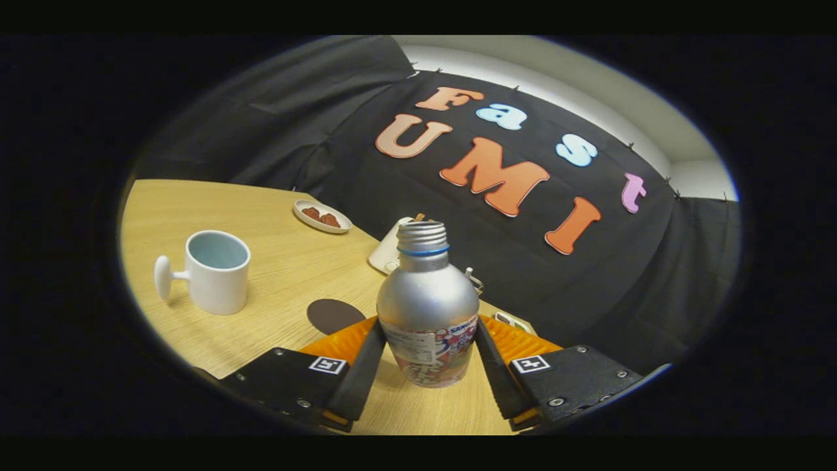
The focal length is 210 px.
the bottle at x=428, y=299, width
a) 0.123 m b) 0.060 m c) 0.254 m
b
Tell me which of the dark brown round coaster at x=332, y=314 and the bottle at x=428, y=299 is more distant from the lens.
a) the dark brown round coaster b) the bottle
a
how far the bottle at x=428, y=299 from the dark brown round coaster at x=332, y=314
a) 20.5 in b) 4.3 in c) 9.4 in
c
